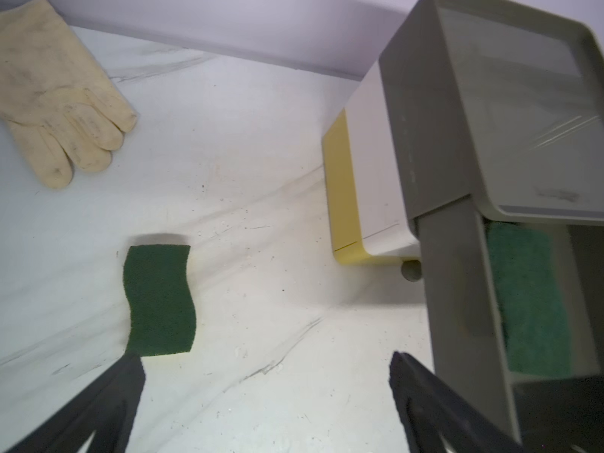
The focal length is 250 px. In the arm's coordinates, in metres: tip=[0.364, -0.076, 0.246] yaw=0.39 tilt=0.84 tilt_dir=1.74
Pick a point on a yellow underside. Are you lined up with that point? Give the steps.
Yellow underside: at (159, 298)
Where the gripper would land, going straight down: (225, 334)
Gap right in the image ≈ -0.075 m
Gap up in the image ≈ 0.036 m
Image right, in the arm's axes = (cos(yaw), sin(yaw)) = (cos(0.39), sin(0.39)) = (0.925, 0.380)
Image up, in the arm's axes = (-sin(yaw), cos(yaw)) = (-0.380, 0.925)
Move = gap right × image right + gap up × image up = -0.075 × (0.925, 0.380) + 0.036 × (-0.380, 0.925) = (-0.083, 0.005) m
New position = tip + move = (0.364, -0.076) + (-0.083, 0.005) = (0.281, -0.071) m
Length of the move = √((-0.083)² + 0.005²) = 0.083 m
Lined up (within 0.02 m)? 0.083 ≥ 0.02, so no
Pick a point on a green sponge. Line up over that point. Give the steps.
Green sponge: at (528, 298)
Where the gripper would land, going straight down: (225, 334)
Gap right in the image ≈ 0.230 m
Gap up in the image ≈ 0.030 m
Image right, in the arm's axes = (cos(yaw), sin(yaw)) = (cos(0.39), sin(0.39)) = (0.925, 0.380)
Image up, in the arm's axes = (-sin(yaw), cos(yaw)) = (-0.380, 0.925)
Move = gap right × image right + gap up × image up = 0.230 × (0.925, 0.380) + 0.030 × (-0.380, 0.925) = (0.201, 0.115) m
New position = tip + move = (0.364, -0.076) + (0.201, 0.115) = (0.565, 0.039) m
Length of the move = √(0.201² + 0.115²) = 0.232 m
Lined up before the move (within 0.02 m)? 0.232 ≥ 0.02, so no
